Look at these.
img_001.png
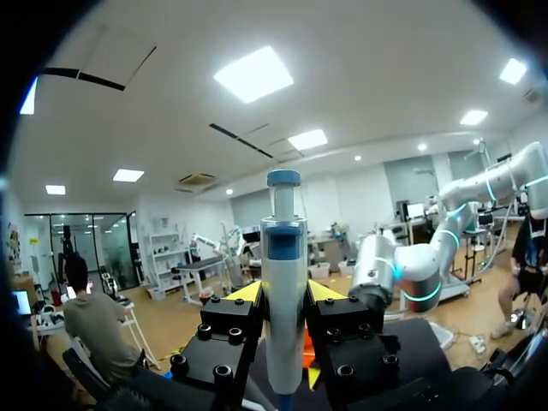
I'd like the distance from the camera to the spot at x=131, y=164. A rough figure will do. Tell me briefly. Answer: I'd say 7 ft.
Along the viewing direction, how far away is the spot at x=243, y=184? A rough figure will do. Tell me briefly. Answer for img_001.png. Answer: About 16 ft from the camera.
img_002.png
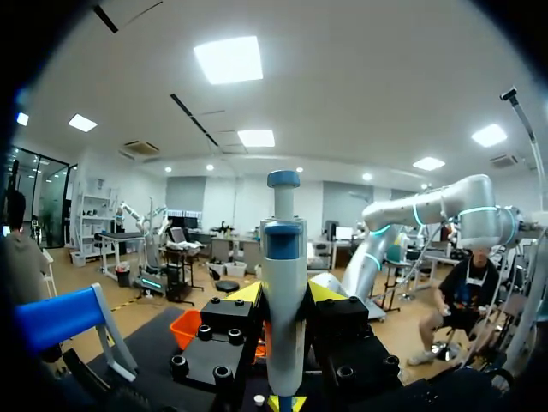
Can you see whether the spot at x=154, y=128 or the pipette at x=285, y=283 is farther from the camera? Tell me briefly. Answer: The spot at x=154, y=128.
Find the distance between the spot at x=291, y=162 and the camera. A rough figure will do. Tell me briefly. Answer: Looks like 13 ft.
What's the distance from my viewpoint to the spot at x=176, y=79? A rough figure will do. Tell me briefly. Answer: The depth is 4 ft.
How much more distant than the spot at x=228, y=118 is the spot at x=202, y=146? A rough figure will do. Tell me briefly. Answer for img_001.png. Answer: The gap is 2 ft.
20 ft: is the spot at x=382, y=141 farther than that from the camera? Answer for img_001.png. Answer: No
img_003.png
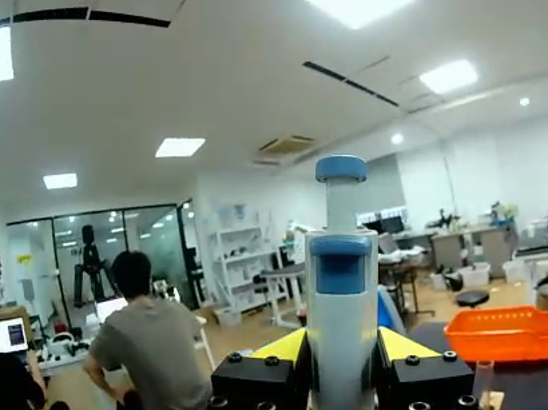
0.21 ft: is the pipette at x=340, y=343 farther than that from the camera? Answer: Yes
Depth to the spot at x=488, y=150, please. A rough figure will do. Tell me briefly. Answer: It's roughly 13 ft from the lens.
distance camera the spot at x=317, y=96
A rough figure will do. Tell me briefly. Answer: Somewhere near 10 ft.
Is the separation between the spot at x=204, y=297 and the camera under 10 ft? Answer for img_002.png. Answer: Yes
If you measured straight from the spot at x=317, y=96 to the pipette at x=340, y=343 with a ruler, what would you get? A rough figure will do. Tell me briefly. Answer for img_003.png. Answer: The distance is about 11 ft.
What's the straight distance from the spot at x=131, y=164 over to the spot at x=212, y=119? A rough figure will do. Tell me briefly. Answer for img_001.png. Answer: About 6 ft apart.
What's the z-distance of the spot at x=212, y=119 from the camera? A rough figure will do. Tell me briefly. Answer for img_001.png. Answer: Around 6 ft.
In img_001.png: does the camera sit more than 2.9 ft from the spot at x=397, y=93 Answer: Yes
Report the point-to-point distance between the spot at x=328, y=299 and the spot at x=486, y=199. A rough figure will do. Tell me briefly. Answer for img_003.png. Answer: I get 18 ft.
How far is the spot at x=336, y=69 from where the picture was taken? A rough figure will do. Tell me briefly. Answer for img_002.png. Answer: Close to 4 ft.
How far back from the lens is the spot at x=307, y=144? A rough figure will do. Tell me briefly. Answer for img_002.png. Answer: Close to 10 ft.
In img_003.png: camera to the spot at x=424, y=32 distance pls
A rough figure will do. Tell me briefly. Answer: Estimated at 6 ft.
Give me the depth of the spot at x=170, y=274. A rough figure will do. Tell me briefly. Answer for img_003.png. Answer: It's about 18 ft away.
